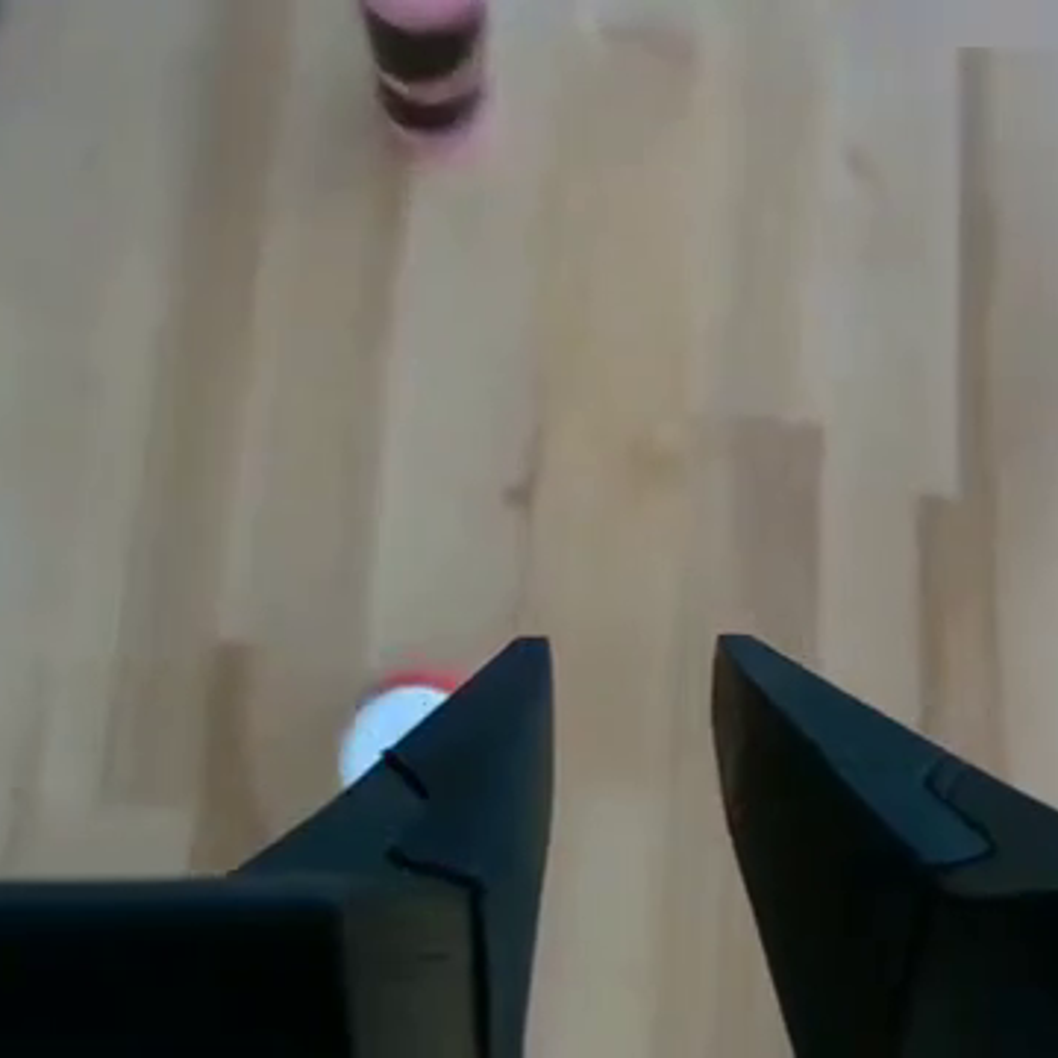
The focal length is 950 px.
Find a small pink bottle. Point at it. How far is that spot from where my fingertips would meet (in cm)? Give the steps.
Where the fingertips would meet: pixel (654, 684), depth: about 10.9 cm
Small pink bottle: pixel (445, 92), depth: about 26.8 cm
Ahead = object depth - fingertip depth = 26.8 - 10.9 = 15.9 cm
Right of the fingertips: about -4.3 cm
Down from the fingertips: about -14.0 cm
Straight-line distance = sqrt(ahead^2 + right^2 + down^2) = sqrt(15.9^2 + (-4.3)^2 + (-14.0)^2) = 21.6 cm
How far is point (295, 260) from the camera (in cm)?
29.3
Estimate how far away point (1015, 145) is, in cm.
31.4
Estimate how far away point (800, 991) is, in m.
0.080
